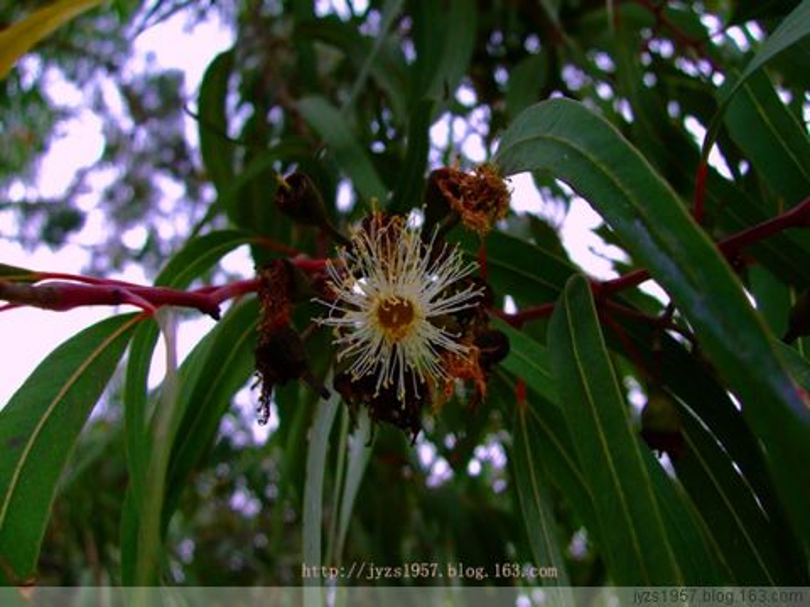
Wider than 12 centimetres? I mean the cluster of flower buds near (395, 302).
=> no
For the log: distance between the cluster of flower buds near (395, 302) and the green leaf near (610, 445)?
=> 6.1 centimetres
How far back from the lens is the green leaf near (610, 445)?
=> 22.3 centimetres
